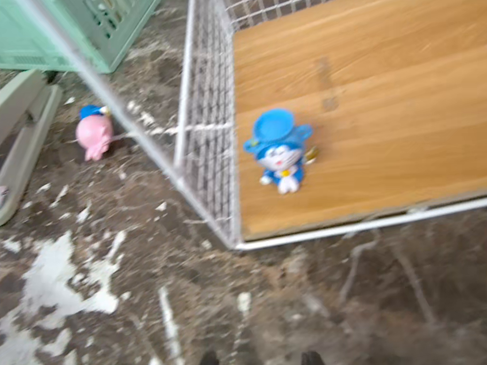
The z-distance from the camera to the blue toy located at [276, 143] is 0.17 meters.
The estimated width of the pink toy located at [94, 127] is 0.03 meters.
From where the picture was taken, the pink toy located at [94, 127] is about 0.27 meters away.
